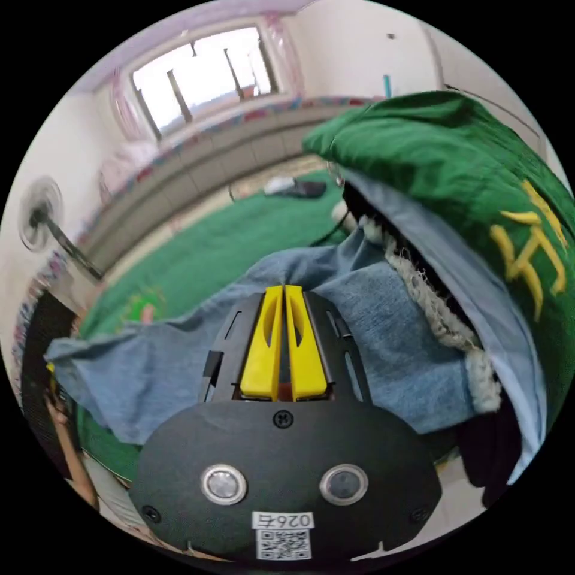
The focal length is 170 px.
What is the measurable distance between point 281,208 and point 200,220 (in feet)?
1.196

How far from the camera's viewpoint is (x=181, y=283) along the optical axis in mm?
461

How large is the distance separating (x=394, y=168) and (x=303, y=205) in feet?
1.361

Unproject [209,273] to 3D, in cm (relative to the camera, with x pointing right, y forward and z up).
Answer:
(-22.5, 44.4, 4.9)

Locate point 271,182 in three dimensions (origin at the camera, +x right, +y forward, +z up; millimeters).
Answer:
(-72, 606, 443)

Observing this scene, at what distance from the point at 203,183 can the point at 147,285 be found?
113.1cm

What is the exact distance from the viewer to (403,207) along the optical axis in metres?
0.146

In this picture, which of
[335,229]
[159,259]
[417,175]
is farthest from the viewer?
[159,259]

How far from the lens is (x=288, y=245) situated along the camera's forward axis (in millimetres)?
418

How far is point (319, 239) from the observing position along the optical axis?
40.0cm

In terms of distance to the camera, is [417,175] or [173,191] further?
[173,191]

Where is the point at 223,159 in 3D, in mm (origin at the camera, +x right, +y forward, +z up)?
(-547, 1076, 1085)

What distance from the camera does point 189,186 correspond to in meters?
1.135

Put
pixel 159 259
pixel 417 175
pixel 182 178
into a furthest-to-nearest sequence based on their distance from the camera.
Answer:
pixel 182 178 > pixel 159 259 > pixel 417 175

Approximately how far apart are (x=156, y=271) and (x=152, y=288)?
0.289ft

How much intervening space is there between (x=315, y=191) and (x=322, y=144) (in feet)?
1.092

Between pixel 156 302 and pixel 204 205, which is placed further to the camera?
pixel 204 205

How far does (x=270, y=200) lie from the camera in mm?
554

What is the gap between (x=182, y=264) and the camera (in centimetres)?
50.7

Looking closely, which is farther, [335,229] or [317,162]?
[317,162]

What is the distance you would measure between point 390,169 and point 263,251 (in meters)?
0.352

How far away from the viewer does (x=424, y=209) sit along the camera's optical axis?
117mm

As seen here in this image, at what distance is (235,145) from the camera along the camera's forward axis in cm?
101.6
